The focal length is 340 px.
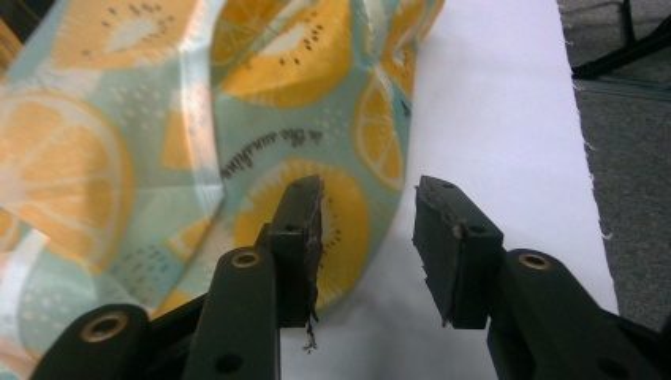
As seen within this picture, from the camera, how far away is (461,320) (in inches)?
3.15

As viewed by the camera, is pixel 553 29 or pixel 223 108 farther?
pixel 553 29

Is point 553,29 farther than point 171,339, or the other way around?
point 553,29

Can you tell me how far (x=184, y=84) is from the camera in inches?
3.62

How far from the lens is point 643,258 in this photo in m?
0.737

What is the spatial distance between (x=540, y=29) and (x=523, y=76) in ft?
0.172

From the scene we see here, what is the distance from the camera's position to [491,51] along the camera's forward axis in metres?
0.202

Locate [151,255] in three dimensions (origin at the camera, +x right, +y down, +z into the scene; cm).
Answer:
(-4.8, 1.7, 9.0)

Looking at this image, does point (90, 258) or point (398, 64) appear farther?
point (398, 64)

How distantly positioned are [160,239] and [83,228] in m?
0.018

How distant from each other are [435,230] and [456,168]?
0.232 feet

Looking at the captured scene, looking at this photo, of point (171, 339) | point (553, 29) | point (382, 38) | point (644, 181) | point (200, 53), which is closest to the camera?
point (171, 339)

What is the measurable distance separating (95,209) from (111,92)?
0.095 ft

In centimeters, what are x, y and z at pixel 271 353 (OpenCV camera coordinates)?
(-0.9, 2.4, 4.9)

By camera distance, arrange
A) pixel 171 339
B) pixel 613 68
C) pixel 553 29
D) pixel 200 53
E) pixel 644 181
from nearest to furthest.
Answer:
1. pixel 171 339
2. pixel 200 53
3. pixel 553 29
4. pixel 644 181
5. pixel 613 68

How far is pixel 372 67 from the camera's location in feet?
0.402

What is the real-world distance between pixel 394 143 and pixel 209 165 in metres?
0.068

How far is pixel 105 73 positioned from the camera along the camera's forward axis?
85 millimetres

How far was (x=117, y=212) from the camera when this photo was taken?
8.4 cm

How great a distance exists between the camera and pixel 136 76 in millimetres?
88

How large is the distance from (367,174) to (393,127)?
2.2 cm

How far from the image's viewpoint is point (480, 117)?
0.559ft

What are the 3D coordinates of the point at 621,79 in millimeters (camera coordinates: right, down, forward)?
(897, -346, 1066)
